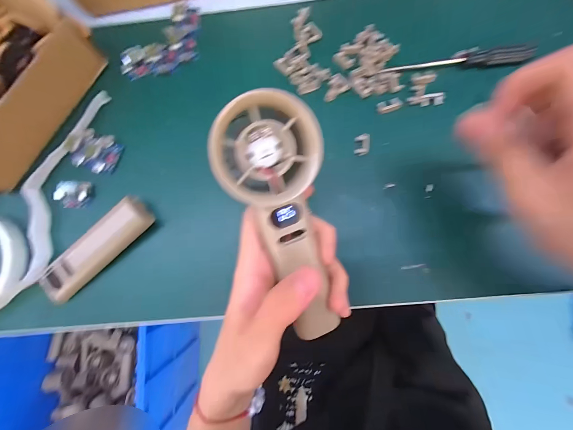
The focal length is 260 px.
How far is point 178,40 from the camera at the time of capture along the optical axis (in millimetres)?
255

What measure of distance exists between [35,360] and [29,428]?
17.9 centimetres

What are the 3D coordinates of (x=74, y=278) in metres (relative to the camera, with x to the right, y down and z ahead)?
(-0.181, 0.054, 0.222)

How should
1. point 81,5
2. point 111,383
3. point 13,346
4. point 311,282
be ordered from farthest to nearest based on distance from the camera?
point 111,383
point 13,346
point 81,5
point 311,282

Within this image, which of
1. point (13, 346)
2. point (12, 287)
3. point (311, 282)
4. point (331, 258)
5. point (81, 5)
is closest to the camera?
point (311, 282)

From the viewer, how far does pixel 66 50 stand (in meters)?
0.228

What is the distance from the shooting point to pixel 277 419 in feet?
1.006

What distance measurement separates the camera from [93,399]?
0.756m

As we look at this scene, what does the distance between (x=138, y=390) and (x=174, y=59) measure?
25.32 inches

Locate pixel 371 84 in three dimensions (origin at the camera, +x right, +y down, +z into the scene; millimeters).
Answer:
(79, -121, 241)

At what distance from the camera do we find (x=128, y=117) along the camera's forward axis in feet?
0.831

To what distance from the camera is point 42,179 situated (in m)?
0.244

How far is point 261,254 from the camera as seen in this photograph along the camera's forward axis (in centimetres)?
16.8

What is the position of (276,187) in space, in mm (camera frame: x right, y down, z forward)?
(-6, -16, 149)

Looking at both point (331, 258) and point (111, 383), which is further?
point (111, 383)

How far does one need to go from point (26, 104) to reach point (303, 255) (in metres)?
0.268

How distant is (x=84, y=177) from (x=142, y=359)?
50.0cm

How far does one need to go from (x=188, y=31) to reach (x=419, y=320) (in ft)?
1.443

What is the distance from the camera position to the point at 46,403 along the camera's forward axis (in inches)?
30.43

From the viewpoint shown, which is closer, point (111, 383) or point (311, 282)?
point (311, 282)

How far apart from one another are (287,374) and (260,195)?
0.862 feet

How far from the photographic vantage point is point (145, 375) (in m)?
0.570

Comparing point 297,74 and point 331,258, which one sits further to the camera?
point 297,74
